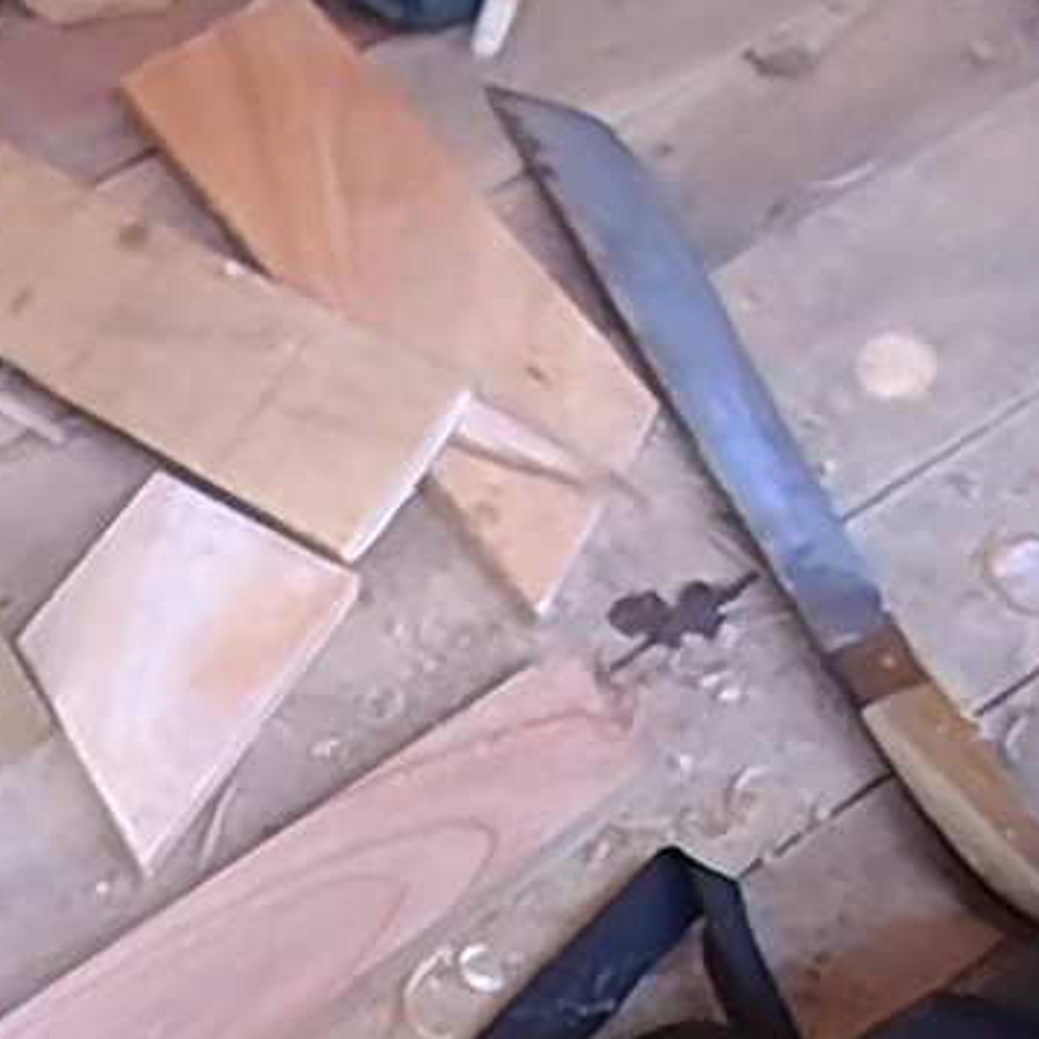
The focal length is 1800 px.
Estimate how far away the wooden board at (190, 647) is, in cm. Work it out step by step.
Opposite edges: (351, 570), (133, 864)
Actual span ≈ 13.8 cm
Span in pixels = sqrt((351 - 133)^2 + (864 - 570)^2) = 366 px
Depth = focal length * actual span / span in pixels = 1800 * 13.8 / 366 = 67.9 cm
